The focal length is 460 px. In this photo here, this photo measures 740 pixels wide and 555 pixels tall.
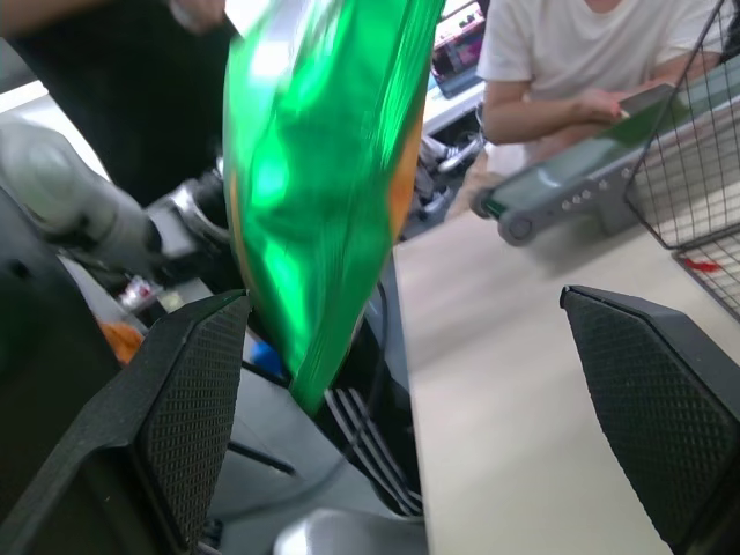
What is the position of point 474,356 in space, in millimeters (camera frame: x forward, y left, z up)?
(415, -99, -73)

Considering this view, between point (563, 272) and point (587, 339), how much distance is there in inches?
15.59

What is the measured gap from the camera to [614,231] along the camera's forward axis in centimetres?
45.8

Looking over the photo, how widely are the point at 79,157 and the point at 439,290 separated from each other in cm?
38.7

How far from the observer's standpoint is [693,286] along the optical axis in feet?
1.16

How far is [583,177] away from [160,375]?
1.525 ft

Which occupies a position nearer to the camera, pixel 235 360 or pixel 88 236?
pixel 235 360

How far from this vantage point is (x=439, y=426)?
1.198 ft

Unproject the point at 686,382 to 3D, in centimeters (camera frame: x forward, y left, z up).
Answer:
(6.4, -4.6, -1.5)

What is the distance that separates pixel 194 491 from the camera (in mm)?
68

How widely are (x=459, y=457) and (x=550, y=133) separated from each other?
0.78 meters

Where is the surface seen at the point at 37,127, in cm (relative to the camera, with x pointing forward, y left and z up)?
(26.8, 19.6, 8.9)

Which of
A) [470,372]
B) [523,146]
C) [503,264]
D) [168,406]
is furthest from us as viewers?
[523,146]

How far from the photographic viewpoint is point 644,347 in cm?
7.4

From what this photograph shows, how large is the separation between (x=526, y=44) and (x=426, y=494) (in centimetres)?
90.7

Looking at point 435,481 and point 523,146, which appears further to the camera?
point 523,146

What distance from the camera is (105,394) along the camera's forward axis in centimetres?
6.3

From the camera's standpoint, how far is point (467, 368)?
0.41m

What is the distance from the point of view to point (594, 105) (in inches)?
33.23

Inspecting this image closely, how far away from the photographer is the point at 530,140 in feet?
3.08

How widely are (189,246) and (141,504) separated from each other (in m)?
0.33

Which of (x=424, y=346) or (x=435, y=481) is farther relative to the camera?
(x=424, y=346)

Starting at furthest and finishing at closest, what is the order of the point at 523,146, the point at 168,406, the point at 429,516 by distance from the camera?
the point at 523,146 → the point at 429,516 → the point at 168,406
